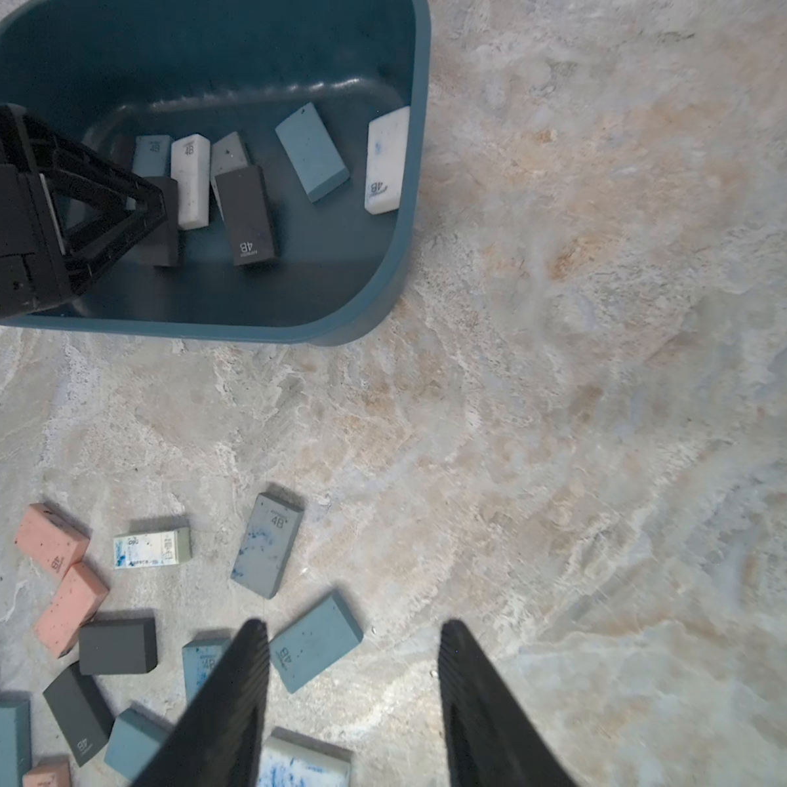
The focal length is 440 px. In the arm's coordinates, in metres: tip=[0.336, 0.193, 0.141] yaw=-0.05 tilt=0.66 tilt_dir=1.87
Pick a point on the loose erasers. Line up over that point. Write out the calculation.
Loose erasers: at (118, 643)
Spot straight below the gripper: (427, 547)
Error right in the image: about -0.167 m
Error up in the image: about -0.054 m
Image right, in the arm's axes = (cos(yaw), sin(yaw)) = (cos(-0.05), sin(-0.05)) = (0.999, -0.050)
Image up, in the arm's axes = (-sin(yaw), cos(yaw)) = (0.050, 0.999)
Move = error right * image right + error up * image up = -0.167 * (0.999, -0.050) + (-0.054) * (0.050, 0.999) = (-0.170, -0.046) m
New position = tip + move = (0.336, 0.193) + (-0.170, -0.046) = (0.166, 0.147) m
Distance to move = sqrt((-0.170)^2 + (-0.046)^2) = 0.176 m
Lined up before the move (within 0.02 m)? 0.176 >= 0.02, so no
